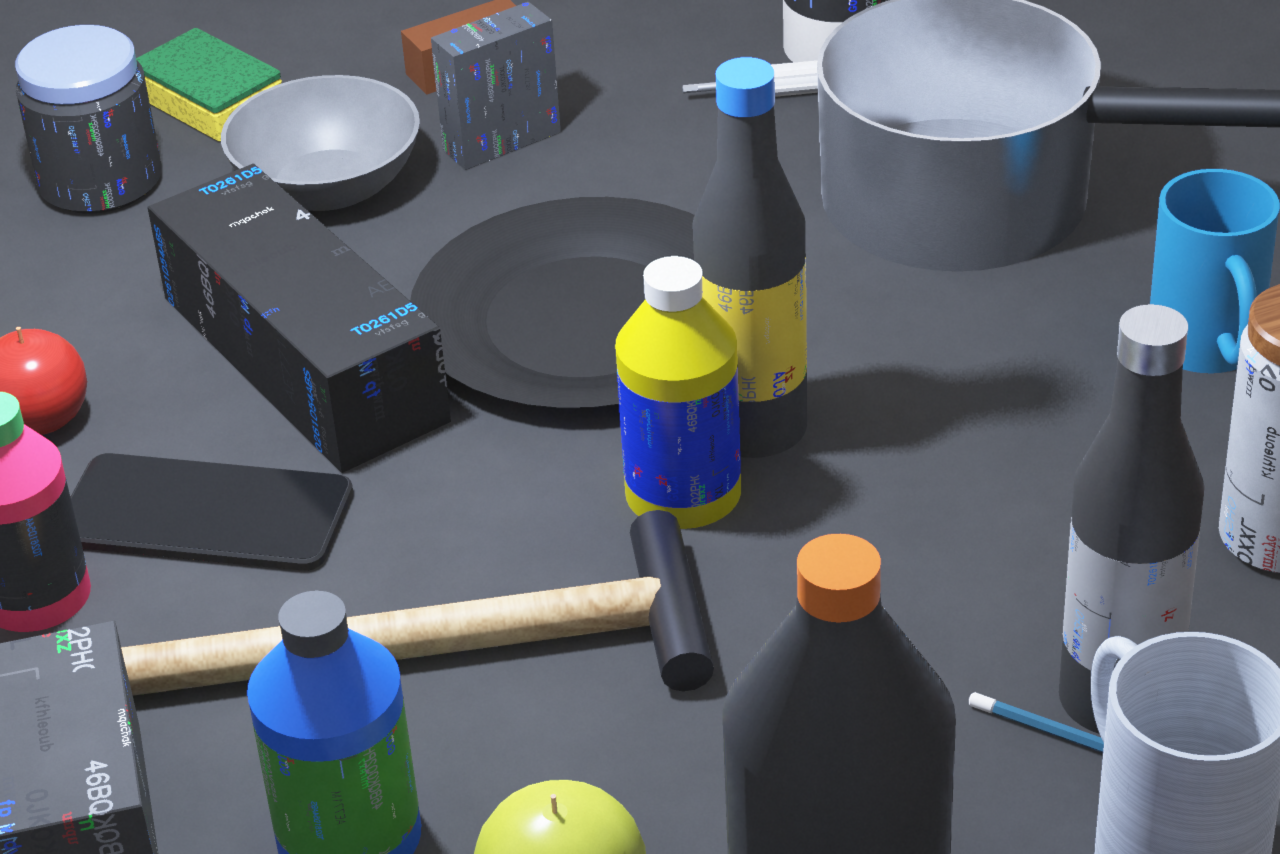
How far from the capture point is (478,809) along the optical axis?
130.9 centimetres

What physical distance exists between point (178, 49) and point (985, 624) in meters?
0.736

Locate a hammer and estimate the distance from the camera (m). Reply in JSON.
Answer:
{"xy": [484, 623], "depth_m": 1.379}

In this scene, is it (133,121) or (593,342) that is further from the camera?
(133,121)

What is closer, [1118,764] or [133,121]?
[1118,764]

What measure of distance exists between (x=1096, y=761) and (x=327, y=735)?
37.7 centimetres

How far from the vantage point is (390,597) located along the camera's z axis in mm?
1429

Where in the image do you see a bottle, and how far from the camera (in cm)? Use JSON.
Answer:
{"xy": [1133, 510], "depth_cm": 123.7}

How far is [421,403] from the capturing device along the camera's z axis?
59.77 inches

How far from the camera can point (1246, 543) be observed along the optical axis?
4.604 ft

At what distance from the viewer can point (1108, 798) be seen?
4.010 feet

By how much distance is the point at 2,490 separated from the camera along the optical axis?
4.479 ft

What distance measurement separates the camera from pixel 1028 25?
5.545ft

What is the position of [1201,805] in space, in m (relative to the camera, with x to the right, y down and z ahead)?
(0.245, 0.165, 1.182)

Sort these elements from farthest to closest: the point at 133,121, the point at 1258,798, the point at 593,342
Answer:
the point at 133,121 → the point at 593,342 → the point at 1258,798

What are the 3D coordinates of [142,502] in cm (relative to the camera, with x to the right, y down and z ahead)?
(-27.3, 4.1, 148.6)

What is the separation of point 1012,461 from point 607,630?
0.844 ft

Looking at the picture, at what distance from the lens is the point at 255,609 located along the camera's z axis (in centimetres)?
142.7

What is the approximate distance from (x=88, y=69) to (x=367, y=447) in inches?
13.33
